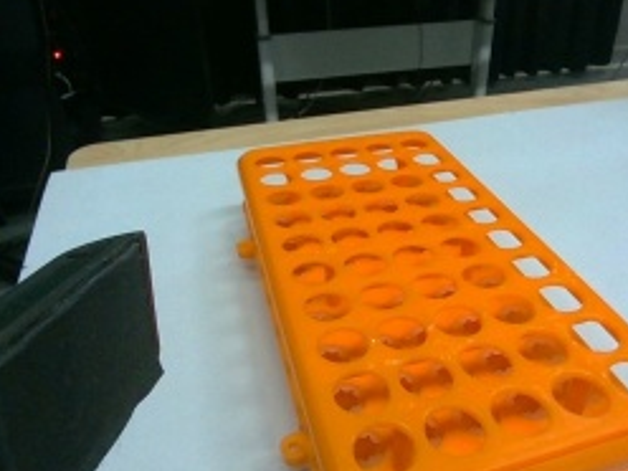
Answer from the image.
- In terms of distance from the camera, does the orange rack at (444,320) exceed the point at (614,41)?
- no
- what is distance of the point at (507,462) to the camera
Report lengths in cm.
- 15.3 cm
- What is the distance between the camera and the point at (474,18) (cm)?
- 182.6 cm
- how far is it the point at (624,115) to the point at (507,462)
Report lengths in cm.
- 45.4 cm
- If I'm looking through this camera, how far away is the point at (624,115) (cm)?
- 49.4 cm
